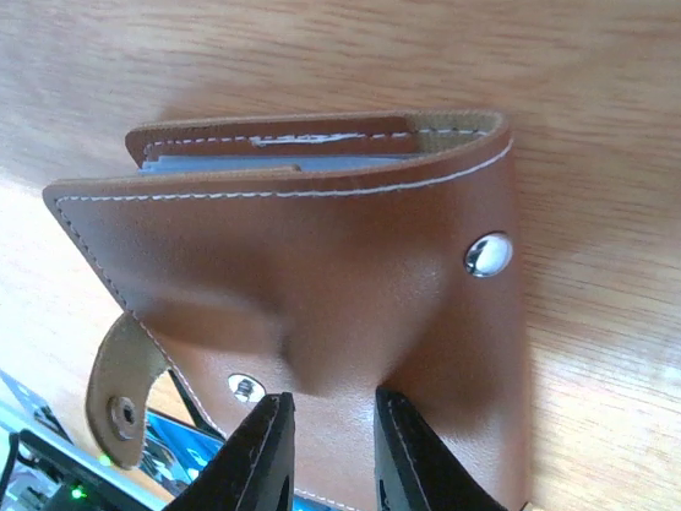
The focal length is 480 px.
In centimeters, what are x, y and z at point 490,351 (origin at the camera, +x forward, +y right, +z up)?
(7.5, 2.3, -1.5)

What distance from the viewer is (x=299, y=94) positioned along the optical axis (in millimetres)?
72

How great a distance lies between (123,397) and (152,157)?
0.05 m

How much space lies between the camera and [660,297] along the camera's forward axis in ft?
0.22

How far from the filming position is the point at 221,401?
0.375 feet

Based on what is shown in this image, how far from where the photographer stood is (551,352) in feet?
0.27

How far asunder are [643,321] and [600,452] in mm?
37

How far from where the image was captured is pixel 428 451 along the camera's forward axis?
2.70 inches

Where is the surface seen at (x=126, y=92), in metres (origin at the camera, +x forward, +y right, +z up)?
(0.089, -0.040, 0.031)

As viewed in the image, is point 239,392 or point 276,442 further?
point 239,392

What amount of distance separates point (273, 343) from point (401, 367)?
2.4 cm

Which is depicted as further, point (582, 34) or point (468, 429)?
point (468, 429)

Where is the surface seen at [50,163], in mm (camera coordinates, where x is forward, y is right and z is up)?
(119, -73, 23)

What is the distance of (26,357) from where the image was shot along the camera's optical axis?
0.27 metres

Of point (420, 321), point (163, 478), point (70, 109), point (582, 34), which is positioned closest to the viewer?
point (582, 34)

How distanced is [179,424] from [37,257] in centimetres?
9.2

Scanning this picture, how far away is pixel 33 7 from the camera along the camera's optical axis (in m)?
0.09

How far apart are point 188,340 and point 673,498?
99mm

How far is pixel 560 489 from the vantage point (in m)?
0.11

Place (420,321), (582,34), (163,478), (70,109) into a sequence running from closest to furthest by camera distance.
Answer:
(582,34)
(420,321)
(70,109)
(163,478)

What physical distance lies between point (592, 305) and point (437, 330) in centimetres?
2.3

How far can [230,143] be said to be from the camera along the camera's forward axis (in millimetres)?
79

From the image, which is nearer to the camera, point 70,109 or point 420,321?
point 420,321
